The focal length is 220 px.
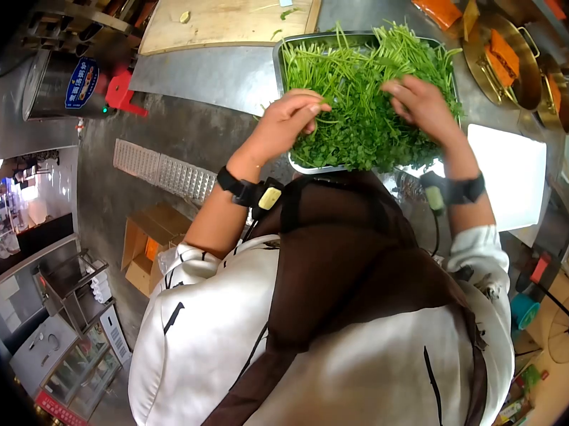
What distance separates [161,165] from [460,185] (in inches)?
65.24

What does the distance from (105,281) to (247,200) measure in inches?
105.10

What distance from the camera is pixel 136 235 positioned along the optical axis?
1194 mm

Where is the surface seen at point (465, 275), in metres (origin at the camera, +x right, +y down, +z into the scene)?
(0.258, 0.095, 0.226)

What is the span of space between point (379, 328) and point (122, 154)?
2040 mm

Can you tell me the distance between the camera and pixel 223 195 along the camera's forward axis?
301mm

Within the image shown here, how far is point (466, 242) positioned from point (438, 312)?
0.610ft

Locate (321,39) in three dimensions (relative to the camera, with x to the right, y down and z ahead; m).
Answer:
(0.073, -0.376, 0.358)

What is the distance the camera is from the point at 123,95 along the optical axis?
0.99 meters

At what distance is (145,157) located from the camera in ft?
4.53

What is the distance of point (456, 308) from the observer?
5.05 inches

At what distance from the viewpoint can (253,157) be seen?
0.28 metres

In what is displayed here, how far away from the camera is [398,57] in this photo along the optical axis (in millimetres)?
311

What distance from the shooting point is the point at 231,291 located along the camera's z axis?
15.6 cm

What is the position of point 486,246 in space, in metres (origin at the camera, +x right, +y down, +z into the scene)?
(0.287, 0.053, 0.210)

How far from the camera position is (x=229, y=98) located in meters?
0.44
